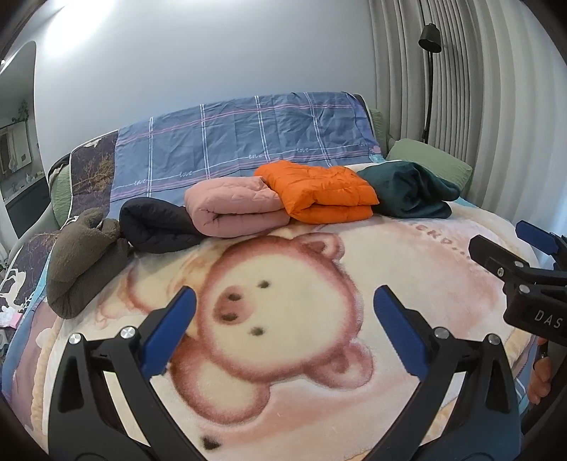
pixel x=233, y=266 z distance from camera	39.1 cm.
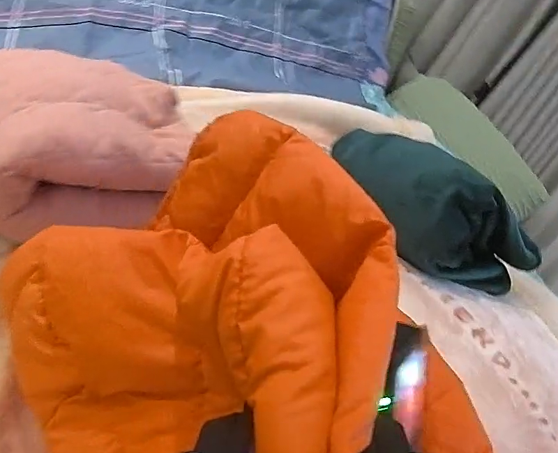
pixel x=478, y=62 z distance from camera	125.2 cm.
